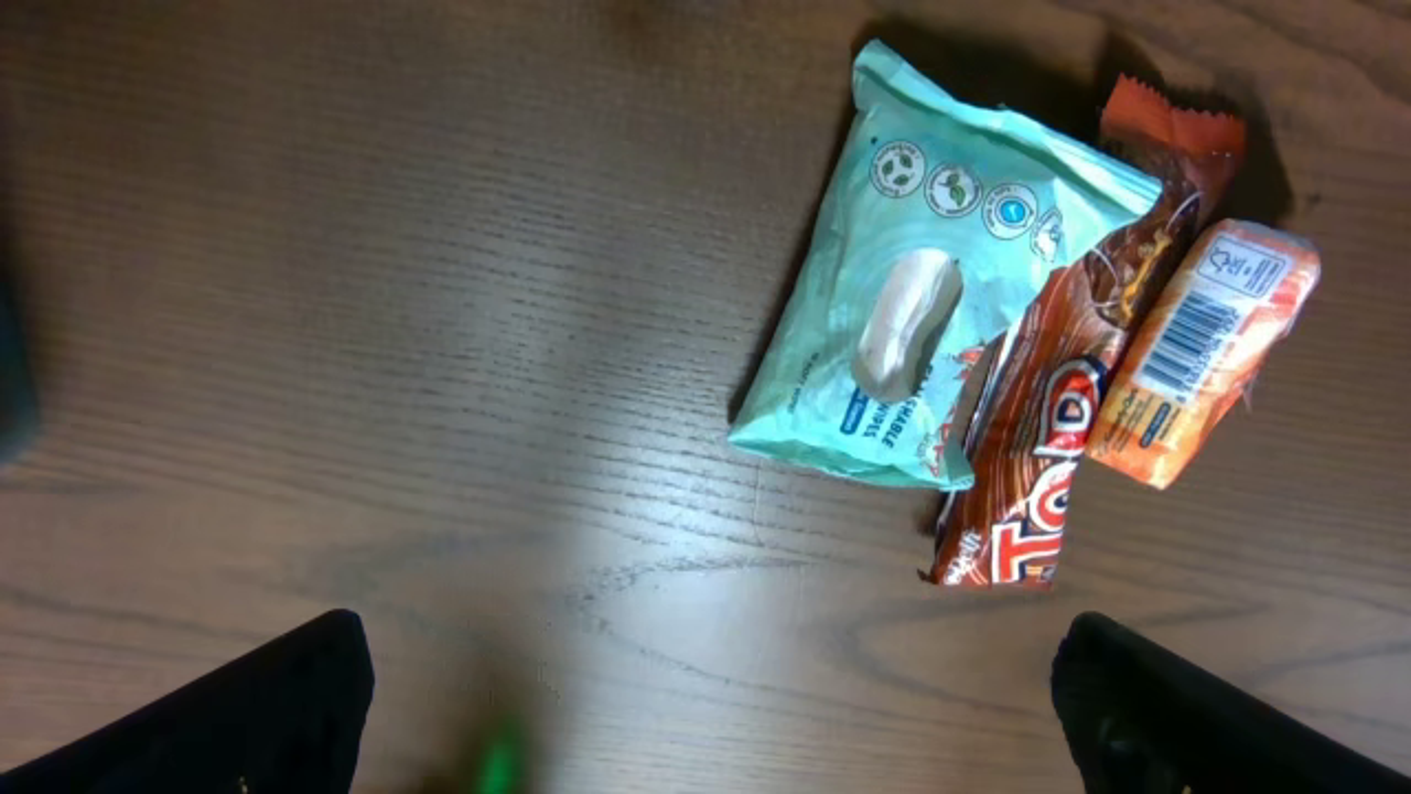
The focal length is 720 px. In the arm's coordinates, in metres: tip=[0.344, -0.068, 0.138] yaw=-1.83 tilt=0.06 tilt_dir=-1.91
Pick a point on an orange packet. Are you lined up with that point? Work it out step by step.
Orange packet: pixel (1202, 340)
Spot straight below the gripper: (679, 297)
Offset right in the picture ≈ 0.149 m
Offset up in the picture ≈ -0.002 m
Picture right, in the arm's axes = (cos(yaw), sin(yaw)) = (cos(-1.83), sin(-1.83)) = (-0.256, -0.967)
Picture up, in the arm's axes = (-sin(yaw), cos(yaw)) = (0.967, -0.256)
Move = offset right · picture right + offset up · picture up = 0.149 · (-0.256, -0.967) + (-0.002) · (0.967, -0.256) = (-0.040, -0.144) m
New position = tip + move = (0.344, -0.068) + (-0.040, -0.144) = (0.304, -0.212) m
Distance to move = √((-0.040)² + (-0.144)²) = 0.149 m
Lined up (within 0.02 m)? 0.149 ≥ 0.02, so no
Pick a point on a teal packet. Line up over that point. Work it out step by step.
Teal packet: pixel (916, 274)
Spot straight below the gripper: (679, 297)
Offset right in the picture ≈ 0.062 m
Offset up in the picture ≈ 0.019 m
Picture right, in the arm's axes = (cos(yaw), sin(yaw)) = (cos(-1.83), sin(-1.83)) = (-0.256, -0.967)
Picture up, in the arm's axes = (-sin(yaw), cos(yaw)) = (0.967, -0.256)
Move = offset right · picture right + offset up · picture up = 0.062 · (-0.256, -0.967) + 0.019 · (0.967, -0.256) = (0.003, -0.065) m
New position = tip + move = (0.344, -0.068) + (0.003, -0.065) = (0.347, -0.133) m
Distance to move = √(0.003² + (-0.065)²) = 0.065 m
Lined up already (within 0.02 m)? 0.065 ≥ 0.02, so no
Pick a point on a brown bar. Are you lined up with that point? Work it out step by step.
Brown bar: pixel (1037, 451)
Spot straight below the gripper: (679, 297)
Offset right in the picture ≈ 0.110 m
Offset up in the picture ≈ -0.039 m
Picture right, in the arm's axes = (cos(yaw), sin(yaw)) = (cos(-1.83), sin(-1.83)) = (-0.256, -0.967)
Picture up, in the arm's axes = (-sin(yaw), cos(yaw)) = (0.967, -0.256)
Move = offset right · picture right + offset up · picture up = 0.110 · (-0.256, -0.967) + (-0.039) · (0.967, -0.256) = (-0.066, -0.096) m
New position = tip + move = (0.344, -0.068) + (-0.066, -0.096) = (0.278, -0.164) m
Distance to move = √((-0.066)² + (-0.096)²) = 0.116 m
Lined up (within 0.02 m)? 0.116 ≥ 0.02, so no
